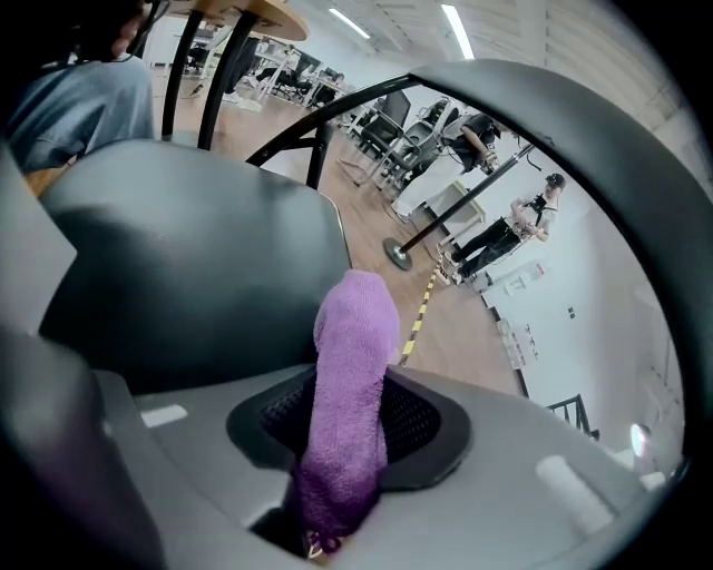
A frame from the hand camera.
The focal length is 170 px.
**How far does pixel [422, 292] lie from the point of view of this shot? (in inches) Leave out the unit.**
46.3

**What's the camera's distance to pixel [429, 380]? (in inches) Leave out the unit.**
2.9

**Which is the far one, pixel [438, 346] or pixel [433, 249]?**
pixel [433, 249]

